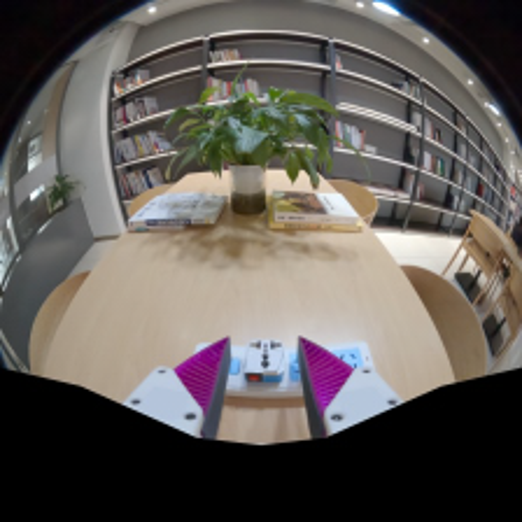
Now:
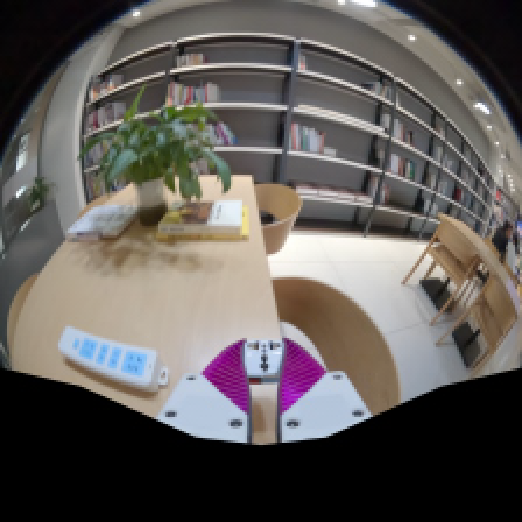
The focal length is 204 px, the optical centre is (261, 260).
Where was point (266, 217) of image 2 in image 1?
hidden
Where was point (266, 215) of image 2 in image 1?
hidden
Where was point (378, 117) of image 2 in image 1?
[409, 116]
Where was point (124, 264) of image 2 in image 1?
[244, 255]
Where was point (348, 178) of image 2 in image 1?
[386, 174]
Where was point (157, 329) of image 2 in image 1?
[332, 322]
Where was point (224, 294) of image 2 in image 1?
[375, 281]
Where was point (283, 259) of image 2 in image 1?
hidden
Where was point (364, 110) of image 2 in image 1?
[396, 109]
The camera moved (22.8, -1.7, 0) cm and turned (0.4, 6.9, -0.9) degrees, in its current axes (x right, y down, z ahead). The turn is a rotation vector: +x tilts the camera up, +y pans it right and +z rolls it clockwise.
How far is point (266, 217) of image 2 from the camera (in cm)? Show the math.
Match in image 1: hidden, so can't triangulate
Depth ≈ 102.5 cm
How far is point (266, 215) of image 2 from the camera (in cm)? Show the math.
Match in image 1: hidden, so can't triangulate
Depth ≈ 102.9 cm
